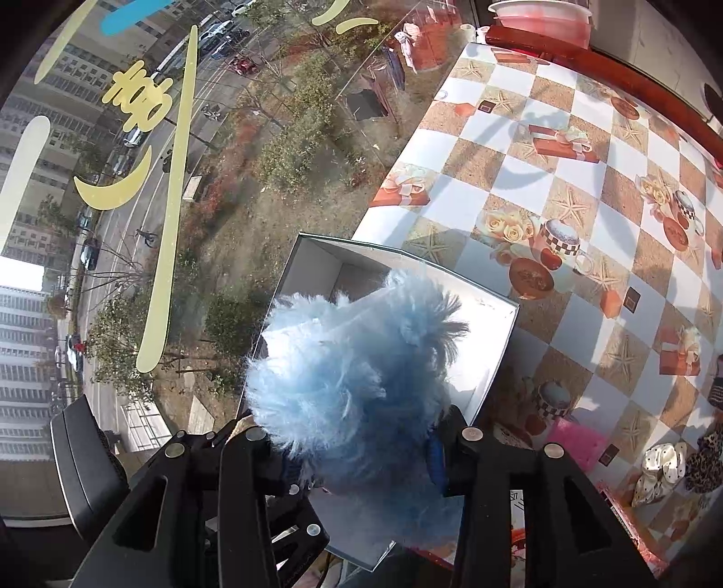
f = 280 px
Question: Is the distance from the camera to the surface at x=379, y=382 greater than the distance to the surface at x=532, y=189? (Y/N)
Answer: N

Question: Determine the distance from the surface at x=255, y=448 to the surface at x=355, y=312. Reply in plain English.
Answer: Roughly 5 centimetres.

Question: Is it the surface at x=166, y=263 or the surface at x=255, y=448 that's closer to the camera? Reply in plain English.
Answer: The surface at x=255, y=448 is closest.

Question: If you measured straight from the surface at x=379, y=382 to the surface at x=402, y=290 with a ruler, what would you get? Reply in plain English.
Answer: Roughly 3 centimetres.

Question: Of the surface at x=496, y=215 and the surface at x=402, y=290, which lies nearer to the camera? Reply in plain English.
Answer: The surface at x=402, y=290 is the nearer one.

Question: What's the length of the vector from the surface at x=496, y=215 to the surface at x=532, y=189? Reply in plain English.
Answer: It comes to 6 centimetres.

